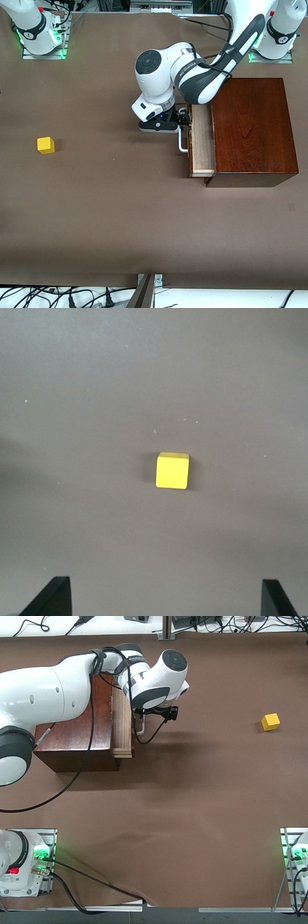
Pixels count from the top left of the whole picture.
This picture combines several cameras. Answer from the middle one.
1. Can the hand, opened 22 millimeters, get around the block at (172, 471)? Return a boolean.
false
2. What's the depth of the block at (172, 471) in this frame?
approximately 516 millimeters
